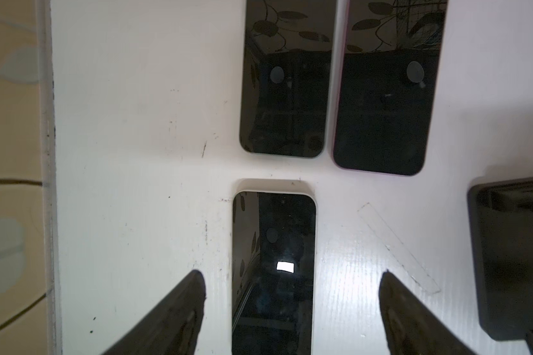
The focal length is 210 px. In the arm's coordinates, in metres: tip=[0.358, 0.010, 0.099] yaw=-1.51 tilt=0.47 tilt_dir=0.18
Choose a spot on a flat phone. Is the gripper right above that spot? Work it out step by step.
Flat phone: at (274, 227)
Spot straight below the gripper: (298, 227)
Offset right in the picture ≈ -0.020 m
Offset up in the picture ≈ -0.001 m
Picture right, in the arm's axes = (cos(yaw), sin(yaw)) = (cos(-1.51), sin(-1.51)) = (0.061, -0.998)
Picture up, in the arm's axes = (-sin(yaw), cos(yaw)) = (0.998, 0.061)
Move = offset right × picture right + offset up × picture up = -0.020 × (0.061, -0.998) + (-0.001) × (0.998, 0.061) = (-0.002, 0.020) m
Goal = tip + move = (0.358, 0.010) + (-0.002, 0.020) = (0.356, 0.030) m
Length of the move = √((-0.002)² + 0.020²) = 0.02010 m
Lined up (within 0.02 m)? 0.02010 ≥ 0.02, so no
